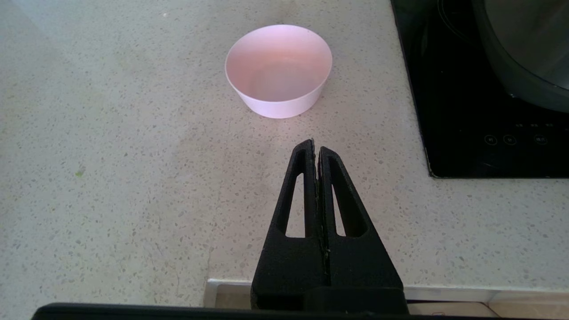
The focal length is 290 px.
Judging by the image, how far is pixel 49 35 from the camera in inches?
17.30

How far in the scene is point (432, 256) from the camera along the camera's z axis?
25.9 centimetres

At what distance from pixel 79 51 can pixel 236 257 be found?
387 mm

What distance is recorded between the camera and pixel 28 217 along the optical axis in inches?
11.80

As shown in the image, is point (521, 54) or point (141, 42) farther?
point (141, 42)

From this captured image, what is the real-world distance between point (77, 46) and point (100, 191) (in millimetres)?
259

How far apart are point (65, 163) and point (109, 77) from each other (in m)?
0.13

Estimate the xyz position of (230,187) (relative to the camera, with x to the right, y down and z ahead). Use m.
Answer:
(-0.058, 0.025, 0.301)

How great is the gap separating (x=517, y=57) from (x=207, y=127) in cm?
32.3

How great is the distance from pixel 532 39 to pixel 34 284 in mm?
511

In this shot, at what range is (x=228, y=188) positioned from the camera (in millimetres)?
301

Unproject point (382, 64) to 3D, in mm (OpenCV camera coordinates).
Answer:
(126, -129, 376)

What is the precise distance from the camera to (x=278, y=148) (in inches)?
12.63

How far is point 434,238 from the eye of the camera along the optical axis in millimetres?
266

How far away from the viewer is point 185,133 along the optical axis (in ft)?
1.11

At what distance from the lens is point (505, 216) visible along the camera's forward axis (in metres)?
0.27

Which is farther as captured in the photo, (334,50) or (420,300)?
(334,50)

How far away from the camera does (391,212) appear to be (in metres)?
0.28

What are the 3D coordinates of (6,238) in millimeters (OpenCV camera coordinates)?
(-283, 77, 291)

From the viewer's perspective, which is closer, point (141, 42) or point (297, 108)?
point (297, 108)

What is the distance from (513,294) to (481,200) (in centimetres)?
8.4
